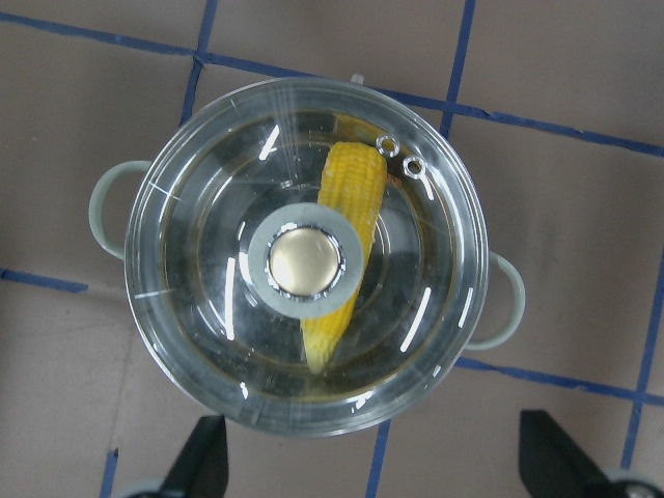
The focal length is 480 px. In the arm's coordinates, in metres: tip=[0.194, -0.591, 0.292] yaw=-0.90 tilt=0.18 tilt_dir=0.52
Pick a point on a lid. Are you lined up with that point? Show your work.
Lid: pixel (229, 269)
Spot straight below the gripper: (342, 336)
Offset right in the image ≈ -0.095 m
Offset up in the image ≈ 0.059 m
Image right, in the arm's axes = (cos(yaw), sin(yaw)) = (cos(-0.90), sin(-0.90)) = (0.622, -0.783)
Image up, in the arm's axes = (-sin(yaw), cos(yaw)) = (0.783, 0.622)
Move = offset right × image right + offset up × image up = -0.095 × (0.622, -0.783) + 0.059 × (0.783, 0.622) = (-0.013, 0.111) m
New position = tip + move = (0.194, -0.591) + (-0.013, 0.111) = (0.181, -0.480) m
Length of the move = √((-0.013)² + 0.111²) = 0.112 m
Lined up (within 0.02 m)? 0.112 ≥ 0.02, so no
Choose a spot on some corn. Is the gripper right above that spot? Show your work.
Corn: pixel (354, 181)
Spot straight below the gripper: (342, 336)
Offset right in the image ≈ 0.009 m
Offset up in the image ≈ 0.121 m
Image right, in the arm's axes = (cos(yaw), sin(yaw)) = (cos(-0.90), sin(-0.90)) = (0.622, -0.783)
Image up, in the arm's axes = (-sin(yaw), cos(yaw)) = (0.783, 0.622)
Move = offset right × image right + offset up × image up = 0.009 × (0.622, -0.783) + 0.121 × (0.783, 0.622) = (0.100, 0.068) m
New position = tip + move = (0.194, -0.591) + (0.100, 0.068) = (0.294, -0.523) m
Length of the move = √(0.100² + 0.068²) = 0.121 m
Lined up (within 0.02 m)? 0.121 ≥ 0.02, so no
